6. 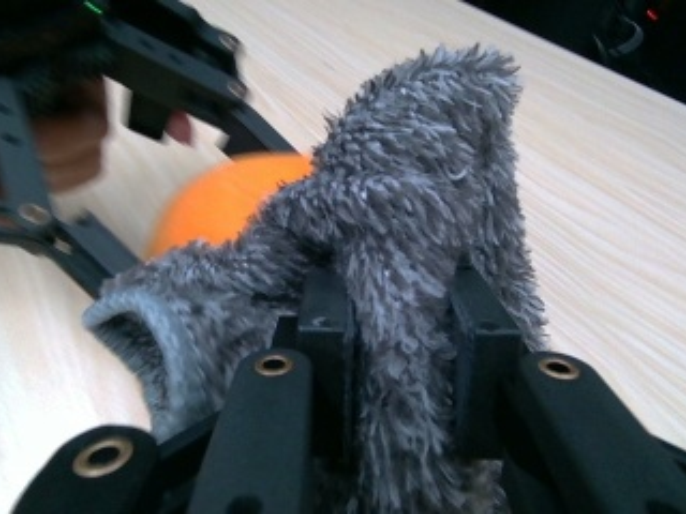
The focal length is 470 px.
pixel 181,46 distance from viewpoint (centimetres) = 18.2
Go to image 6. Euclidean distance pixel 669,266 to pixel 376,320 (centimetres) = 29.2
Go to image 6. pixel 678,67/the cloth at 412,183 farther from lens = pixel 678,67
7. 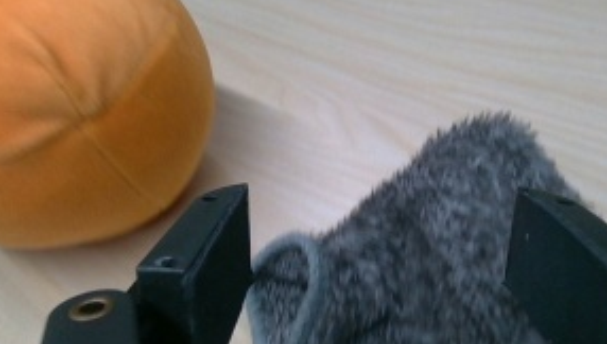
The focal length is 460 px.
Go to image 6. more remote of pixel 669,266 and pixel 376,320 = pixel 669,266
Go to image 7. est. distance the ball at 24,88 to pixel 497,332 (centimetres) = 15.0
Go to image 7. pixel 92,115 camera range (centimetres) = 15.2
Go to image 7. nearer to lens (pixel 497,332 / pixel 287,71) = pixel 497,332
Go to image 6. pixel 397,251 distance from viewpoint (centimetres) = 8.5
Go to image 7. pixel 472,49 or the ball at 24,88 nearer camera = ball at 24,88
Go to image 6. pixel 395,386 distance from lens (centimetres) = 7.8
